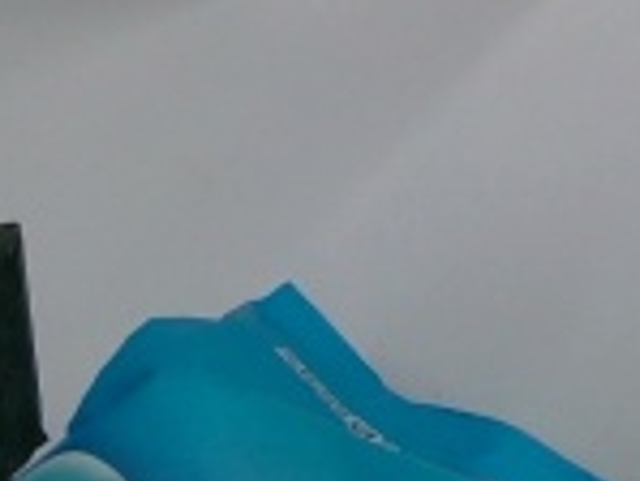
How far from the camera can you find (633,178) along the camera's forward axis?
27.0cm

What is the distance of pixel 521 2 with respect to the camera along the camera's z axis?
31.9 centimetres

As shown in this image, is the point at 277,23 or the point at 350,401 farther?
the point at 277,23

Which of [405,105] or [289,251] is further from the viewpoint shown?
[405,105]

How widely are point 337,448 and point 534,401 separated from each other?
9.1 cm

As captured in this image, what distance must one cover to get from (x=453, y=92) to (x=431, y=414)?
0.13m

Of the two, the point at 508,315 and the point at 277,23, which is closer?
the point at 508,315

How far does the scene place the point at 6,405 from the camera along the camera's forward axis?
0.09 m

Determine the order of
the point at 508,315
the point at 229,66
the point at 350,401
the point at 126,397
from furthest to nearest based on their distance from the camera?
the point at 229,66, the point at 508,315, the point at 350,401, the point at 126,397

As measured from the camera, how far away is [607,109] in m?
0.29

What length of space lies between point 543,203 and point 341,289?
2.54 inches

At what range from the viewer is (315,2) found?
1.077 ft

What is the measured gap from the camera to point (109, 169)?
0.29 metres

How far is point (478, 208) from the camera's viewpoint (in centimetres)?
26.9

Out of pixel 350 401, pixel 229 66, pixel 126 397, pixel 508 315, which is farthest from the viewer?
pixel 229 66

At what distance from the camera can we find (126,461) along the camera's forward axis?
0.15m

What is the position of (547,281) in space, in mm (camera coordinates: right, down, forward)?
(63, 11, 253)

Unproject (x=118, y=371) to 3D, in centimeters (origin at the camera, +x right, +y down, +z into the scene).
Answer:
(-3.6, 2.3, 16.9)

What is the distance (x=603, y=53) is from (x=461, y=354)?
0.401ft

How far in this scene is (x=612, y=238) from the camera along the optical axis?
10.18 inches

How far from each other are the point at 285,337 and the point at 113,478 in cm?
6.2

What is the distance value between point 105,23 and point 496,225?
0.16 meters

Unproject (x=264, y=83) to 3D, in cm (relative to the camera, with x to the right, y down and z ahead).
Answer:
(-1.8, -5.2, 30.8)
